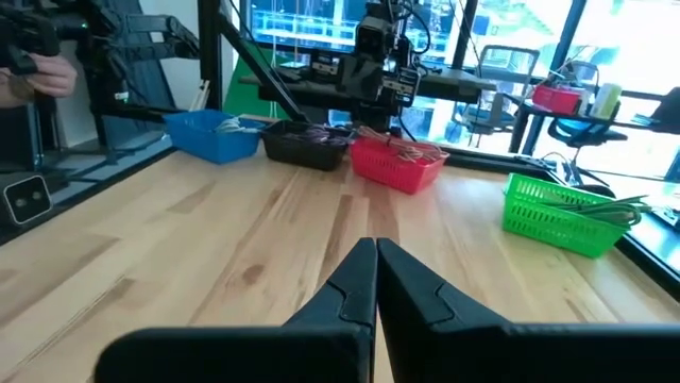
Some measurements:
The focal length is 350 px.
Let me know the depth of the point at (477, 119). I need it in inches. 118.1 in
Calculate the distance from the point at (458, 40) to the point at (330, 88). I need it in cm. 68.9 cm
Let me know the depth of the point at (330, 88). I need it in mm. 1071 mm
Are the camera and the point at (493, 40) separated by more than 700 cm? no
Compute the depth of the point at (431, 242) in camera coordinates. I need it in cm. 45.0 cm
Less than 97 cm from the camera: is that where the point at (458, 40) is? no
